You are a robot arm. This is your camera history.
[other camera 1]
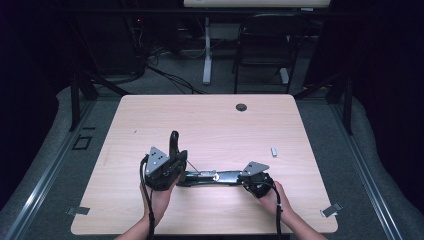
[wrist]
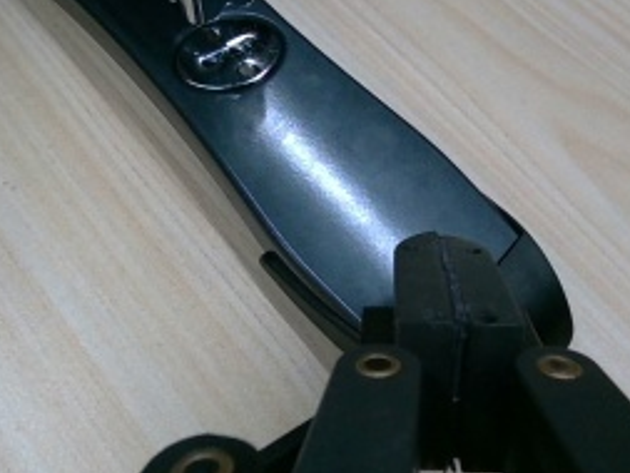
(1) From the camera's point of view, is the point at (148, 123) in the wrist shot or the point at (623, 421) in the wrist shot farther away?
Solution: the point at (148, 123) in the wrist shot
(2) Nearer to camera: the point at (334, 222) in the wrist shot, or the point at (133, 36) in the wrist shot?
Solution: the point at (334, 222) in the wrist shot
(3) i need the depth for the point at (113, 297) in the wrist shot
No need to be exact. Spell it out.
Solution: five inches
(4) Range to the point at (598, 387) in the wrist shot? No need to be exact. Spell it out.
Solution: two inches
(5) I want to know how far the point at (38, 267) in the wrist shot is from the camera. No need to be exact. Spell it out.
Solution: five inches
